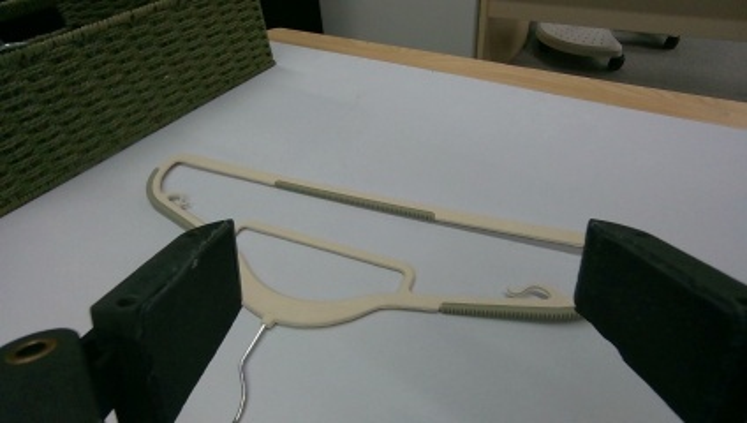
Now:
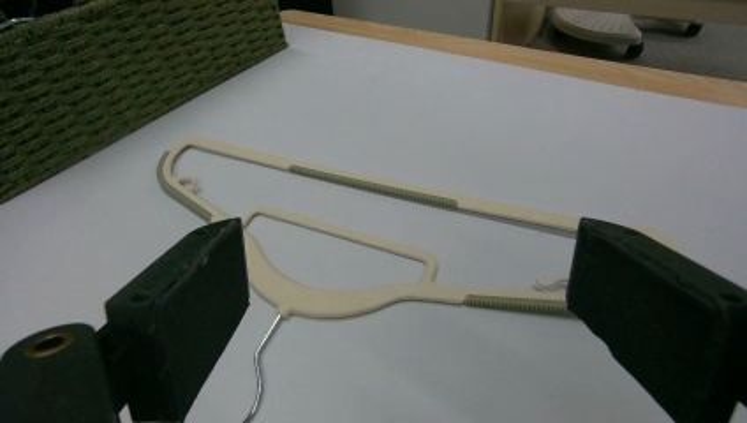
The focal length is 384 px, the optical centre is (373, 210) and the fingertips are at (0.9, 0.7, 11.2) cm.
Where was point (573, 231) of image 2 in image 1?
[543, 239]
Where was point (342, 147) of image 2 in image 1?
[327, 162]
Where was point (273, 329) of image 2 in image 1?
[257, 338]
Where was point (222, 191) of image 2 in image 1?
[210, 206]
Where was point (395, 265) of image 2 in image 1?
[374, 275]
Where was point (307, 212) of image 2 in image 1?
[292, 226]
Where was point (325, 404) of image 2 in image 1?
[306, 409]
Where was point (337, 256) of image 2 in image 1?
[320, 268]
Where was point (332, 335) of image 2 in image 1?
[314, 343]
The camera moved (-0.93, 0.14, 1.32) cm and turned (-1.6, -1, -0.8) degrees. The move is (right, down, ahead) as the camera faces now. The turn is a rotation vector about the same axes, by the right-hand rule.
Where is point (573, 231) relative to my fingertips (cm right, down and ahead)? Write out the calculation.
Same point in image 1: (543, 239)
Lens distortion: small
With the camera's turn undone = (543, 239) rotated by (1.6, 1, 0.8) degrees = (550, 231)
Shift in x = 550 − 573 = -23 px
Pixels from centre = 550 − 373 = 177 px
Depth = (focal length × move right − pixels from centre × move ahead) / shift = (384 × (-0.93) − 177 × 1.32) / (-23) = (-357.12 − 233.64) / (-23) = -590.76 / (-23) = 25.7 cm
Right of the camera = (x − centre x) × depth / focal length = (573 − 373) × 25.7 / 384 = 13.4 cm
Down from the camera = (y − centre y) × depth / focal length = (231 − 210) × 25.7 / 384 = 1.4 cm
Offset = (right, down, depth) − fingertips = (13.4, 1.4, 25.7) − (0.9, 0.7, 11.2) = (12.5, 0.7, 14.5) cm
Between the fingers? no
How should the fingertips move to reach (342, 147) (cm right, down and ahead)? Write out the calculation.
Same point in image 1: (327, 162)
Lens distortion: small
With the camera's turn undone = (327, 162) rotated by (1.6, 1, 0.8) degrees = (334, 151)
Shift in x = 334 − 342 = -8 px, too small to triangulate
Depth by eye ≈ 35.2 cm
Right of the camera = (x − centre x) × depth / focal length = (342 − 373) × 35.2 / 384 = -2.8 cm
Down from the camera = (y − centre y) × depth / focal length = (147 − 210) × 35.2 / 384 = -5.8 cm
Offset = (right, down, depth) − fingertips = (-2.8, -5.8, 35.2) − (0.9, 0.7, 11.2) = (-3.7, -6.5, 24.0) cm
Between the fingers? no
